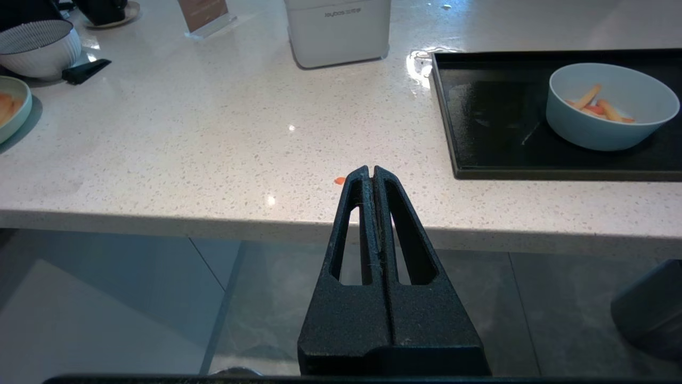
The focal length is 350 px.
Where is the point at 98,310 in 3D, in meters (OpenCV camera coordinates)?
(-0.391, 0.184, 0.559)

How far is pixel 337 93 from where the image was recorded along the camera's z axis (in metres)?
0.478

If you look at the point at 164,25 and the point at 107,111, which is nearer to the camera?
the point at 107,111

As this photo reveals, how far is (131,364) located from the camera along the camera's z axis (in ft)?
2.105

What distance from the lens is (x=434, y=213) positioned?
0.336 metres

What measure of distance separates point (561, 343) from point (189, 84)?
1173mm

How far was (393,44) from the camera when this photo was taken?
56.9cm

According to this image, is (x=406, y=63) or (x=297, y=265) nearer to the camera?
(x=406, y=63)

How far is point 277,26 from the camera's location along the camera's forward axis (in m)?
0.621

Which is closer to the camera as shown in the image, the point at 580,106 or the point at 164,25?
the point at 580,106

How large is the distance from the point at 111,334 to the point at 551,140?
2.385 ft

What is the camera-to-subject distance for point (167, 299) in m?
0.734

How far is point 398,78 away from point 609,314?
3.539 ft

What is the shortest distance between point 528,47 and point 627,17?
0.219 meters

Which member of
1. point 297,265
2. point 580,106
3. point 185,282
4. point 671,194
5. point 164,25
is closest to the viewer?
point 671,194

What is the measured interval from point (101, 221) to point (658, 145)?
61.7 centimetres

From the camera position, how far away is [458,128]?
0.417m

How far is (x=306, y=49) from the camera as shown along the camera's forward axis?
0.496 m

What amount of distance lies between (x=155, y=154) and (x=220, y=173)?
94 mm

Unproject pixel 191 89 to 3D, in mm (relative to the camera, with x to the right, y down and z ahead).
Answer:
(-215, -155, 499)

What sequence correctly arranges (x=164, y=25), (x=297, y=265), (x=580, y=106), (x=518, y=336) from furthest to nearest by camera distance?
(x=297, y=265) → (x=518, y=336) → (x=164, y=25) → (x=580, y=106)

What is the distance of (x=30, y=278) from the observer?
0.449m

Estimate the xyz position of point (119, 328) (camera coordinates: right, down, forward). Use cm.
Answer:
(-38.7, 23.0, 60.3)
